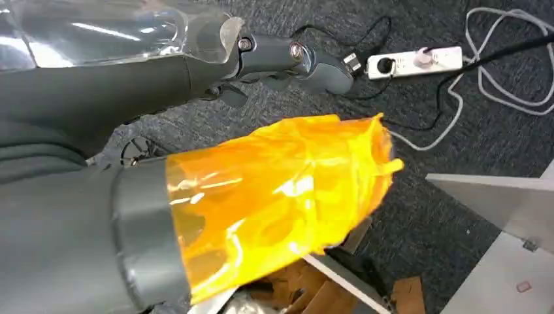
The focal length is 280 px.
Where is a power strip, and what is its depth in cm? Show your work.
Pixel: (418, 62)
Edge pixels: (367, 68), (463, 56)
Size in pixels = sqrt((463 - 367)**2 + (68 - 56)**2) = 97 px
Actual size ~ 21.3 cm
Depth = focal length * actual size / size in pixels = 280 * 21.3 / 97 = 61.5 cm
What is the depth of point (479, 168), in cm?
66.6
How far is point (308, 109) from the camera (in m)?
0.640
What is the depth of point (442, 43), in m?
0.640
